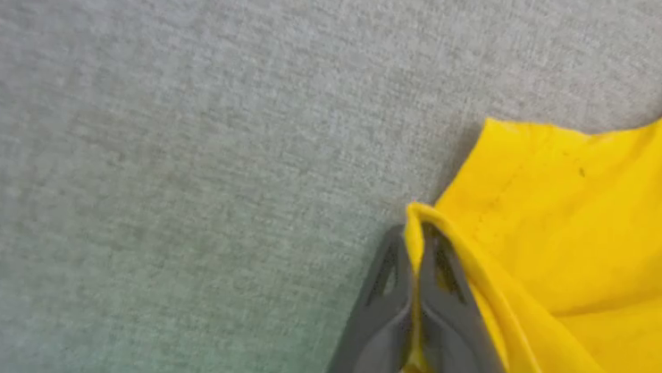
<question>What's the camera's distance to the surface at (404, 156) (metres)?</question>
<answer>0.104</answer>
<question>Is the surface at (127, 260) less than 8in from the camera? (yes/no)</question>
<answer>Yes.</answer>
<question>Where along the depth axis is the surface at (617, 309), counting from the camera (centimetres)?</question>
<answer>10.7</answer>
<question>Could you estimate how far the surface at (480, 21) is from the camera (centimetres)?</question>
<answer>10.8</answer>
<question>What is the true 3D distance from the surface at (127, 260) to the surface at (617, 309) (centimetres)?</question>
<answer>12.2</answer>
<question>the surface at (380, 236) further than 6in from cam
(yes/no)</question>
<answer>No.</answer>
